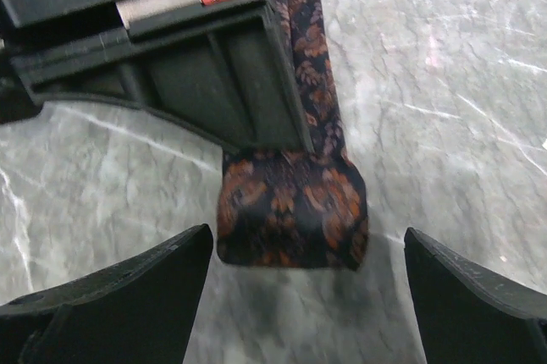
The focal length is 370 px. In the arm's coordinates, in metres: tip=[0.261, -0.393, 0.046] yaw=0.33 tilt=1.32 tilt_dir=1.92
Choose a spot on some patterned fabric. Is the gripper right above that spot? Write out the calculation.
Patterned fabric: at (294, 199)
Where the gripper would land: (306, 236)
Error right in the picture ≈ -0.002 m
Error up in the picture ≈ 0.007 m
Picture right, in the arm's axes = (cos(yaw), sin(yaw)) = (cos(0.33), sin(0.33)) = (0.946, 0.324)
Picture up, in the arm's axes = (-sin(yaw), cos(yaw)) = (-0.324, 0.946)
Move = error right × picture right + error up × picture up = -0.002 × (0.946, 0.324) + 0.007 × (-0.324, 0.946) = (-0.004, 0.006) m
Target = tip + move = (0.261, -0.393) + (-0.004, 0.006) = (0.257, -0.387) m
Length of the move = √((-0.004)² + 0.006²) = 0.007 m
Lined up (within 0.02 m)? 0.007 < 0.02, so yes
